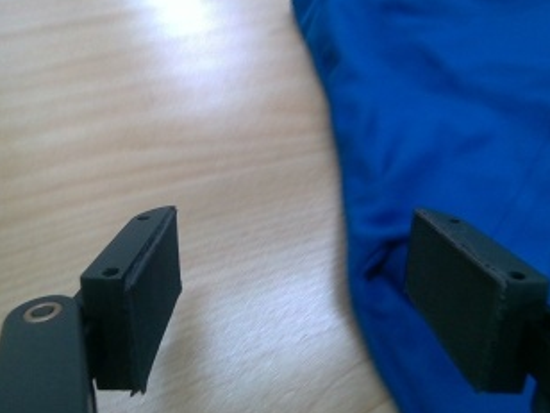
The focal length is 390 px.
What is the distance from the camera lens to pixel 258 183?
5.92 inches

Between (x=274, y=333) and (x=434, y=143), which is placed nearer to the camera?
(x=274, y=333)

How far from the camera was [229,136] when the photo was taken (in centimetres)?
16.3

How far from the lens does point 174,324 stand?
0.119 m

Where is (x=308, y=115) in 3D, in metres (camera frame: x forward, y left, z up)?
(0.173, -0.014, 0.040)

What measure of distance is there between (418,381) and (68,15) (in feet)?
0.779

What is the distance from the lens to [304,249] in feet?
0.445

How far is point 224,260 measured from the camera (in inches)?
5.18

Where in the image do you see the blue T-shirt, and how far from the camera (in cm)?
[490, 127], 17.3 cm

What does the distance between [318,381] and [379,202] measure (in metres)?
0.066

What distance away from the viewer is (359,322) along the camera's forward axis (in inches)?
4.74

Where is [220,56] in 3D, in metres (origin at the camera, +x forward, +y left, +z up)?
(0.192, 0.027, 0.075)

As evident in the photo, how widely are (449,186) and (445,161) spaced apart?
0.013 meters

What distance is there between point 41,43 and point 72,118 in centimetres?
6.1

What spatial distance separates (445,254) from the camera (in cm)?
8.5

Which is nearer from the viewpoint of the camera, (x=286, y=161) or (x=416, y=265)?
(x=416, y=265)

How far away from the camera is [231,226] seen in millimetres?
139

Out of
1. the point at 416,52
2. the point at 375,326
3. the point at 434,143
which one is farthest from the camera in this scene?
the point at 416,52
